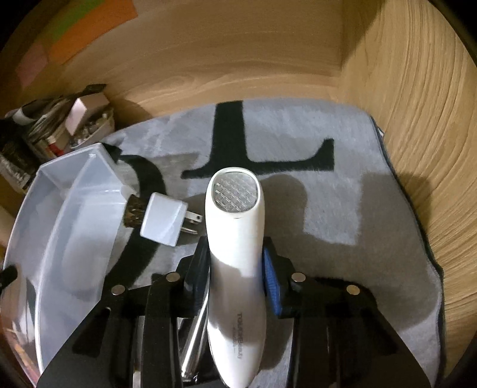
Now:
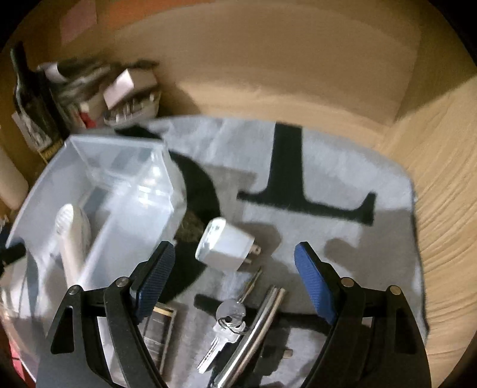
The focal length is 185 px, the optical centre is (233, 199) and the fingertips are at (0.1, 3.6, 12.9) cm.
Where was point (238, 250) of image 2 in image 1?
[172, 218]
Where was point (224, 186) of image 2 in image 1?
[169, 171]
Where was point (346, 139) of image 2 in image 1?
[292, 98]
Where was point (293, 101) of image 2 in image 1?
[231, 80]
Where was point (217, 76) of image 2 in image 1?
[157, 80]
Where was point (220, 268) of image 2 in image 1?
[162, 241]
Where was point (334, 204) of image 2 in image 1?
[282, 159]
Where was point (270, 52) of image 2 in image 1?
[197, 43]
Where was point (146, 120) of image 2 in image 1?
[104, 136]
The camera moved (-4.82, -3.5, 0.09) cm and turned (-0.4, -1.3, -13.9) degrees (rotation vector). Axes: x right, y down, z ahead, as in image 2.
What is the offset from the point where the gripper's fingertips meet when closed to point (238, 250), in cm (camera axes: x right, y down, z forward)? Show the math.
Same point in image 1: (172, 218)
Lens distortion: small
With the camera's turn undone = (172, 218) rotated by (0.4, 1.3, 13.9) degrees = (174, 202)
Disparity in x = 174 - 238 = -64 px
Pixels from centre = 174 - 233 = -59 px
Depth = (focal length · move right - pixels from centre · move ahead) / disparity = (185 · (-4.82) - (-59) · 0.09) / (-64) = (-891.7 - (-5.31)) / (-64) = -886.39 / (-64) = 13.8 cm
Right of the camera = (x - centre x) · depth / focal length = (238 - 233) · 13.8 / 185 = 0.4 cm
Down from the camera = (y - centre y) · depth / focal length = (250 - 199) · 13.8 / 185 = 3.8 cm
From the fingertips = (right, down, depth) - fingertips = (0.4, 3.8, 13.8) - (0.1, 3.6, 12.9) = (0.3, 0.2, 0.9) cm
Between the fingers? maybe
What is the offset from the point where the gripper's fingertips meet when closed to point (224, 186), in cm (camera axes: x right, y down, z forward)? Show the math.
Same point in image 1: (169, 171)
Lens distortion: small
With the camera's turn undone = (169, 171) rotated by (0.4, 1.3, 13.9) degrees = (182, 156)
Disparity in x = 182 - 224 = -42 px
Pixels from centre = 182 - 233 = -51 px
Depth = (focal length · move right - pixels from centre · move ahead) / disparity = (185 · (-4.82) - (-51) · 0.09) / (-42) = (-891.7 - (-4.59)) / (-42) = -887.11 / (-42) = 21.1 cm
Right of the camera = (x - centre x) · depth / focal length = (224 - 233) · 21.1 / 185 = -1.0 cm
Down from the camera = (y - centre y) · depth / focal length = (186 - 199) · 21.1 / 185 = -1.5 cm
From the fingertips = (right, down, depth) - fingertips = (-1.0, -1.5, 21.1) - (0.1, 3.6, 12.9) = (-1.1, -5.1, 8.2) cm
Between the fingers? no
